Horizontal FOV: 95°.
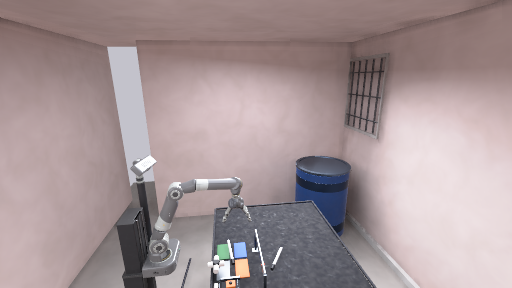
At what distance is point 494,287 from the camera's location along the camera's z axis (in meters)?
1.726

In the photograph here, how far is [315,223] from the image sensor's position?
2348 millimetres

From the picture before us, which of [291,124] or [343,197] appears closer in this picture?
[343,197]

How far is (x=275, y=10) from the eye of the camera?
5.843 ft

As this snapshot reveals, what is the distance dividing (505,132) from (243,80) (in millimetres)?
2705

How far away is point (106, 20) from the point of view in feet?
6.669

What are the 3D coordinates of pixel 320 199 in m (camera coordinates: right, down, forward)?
(0.836, 0.719, 3.074)

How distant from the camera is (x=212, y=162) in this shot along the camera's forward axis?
364.0 cm

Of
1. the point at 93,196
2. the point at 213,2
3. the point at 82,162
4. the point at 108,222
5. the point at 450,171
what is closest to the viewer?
the point at 213,2

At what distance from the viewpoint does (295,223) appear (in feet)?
7.716

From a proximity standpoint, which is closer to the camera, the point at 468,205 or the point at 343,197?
the point at 468,205

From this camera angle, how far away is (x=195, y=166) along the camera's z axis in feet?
11.877

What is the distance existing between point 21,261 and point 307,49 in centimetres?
383.3

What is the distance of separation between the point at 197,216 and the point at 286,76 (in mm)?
2586

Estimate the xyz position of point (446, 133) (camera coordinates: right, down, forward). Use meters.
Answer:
(1.641, -0.090, 2.044)

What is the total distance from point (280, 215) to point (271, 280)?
2.758 ft

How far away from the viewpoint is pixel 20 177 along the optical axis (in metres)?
2.017

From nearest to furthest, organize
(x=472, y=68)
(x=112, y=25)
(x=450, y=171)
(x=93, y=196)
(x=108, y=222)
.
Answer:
(x=472, y=68) → (x=450, y=171) → (x=112, y=25) → (x=93, y=196) → (x=108, y=222)

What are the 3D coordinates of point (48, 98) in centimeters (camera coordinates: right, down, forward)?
(-208.3, -45.7, 238.2)

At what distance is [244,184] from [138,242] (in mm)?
2353

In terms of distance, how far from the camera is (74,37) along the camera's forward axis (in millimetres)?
2838

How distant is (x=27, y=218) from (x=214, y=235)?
5.338 ft

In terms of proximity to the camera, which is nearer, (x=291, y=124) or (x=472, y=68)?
(x=472, y=68)
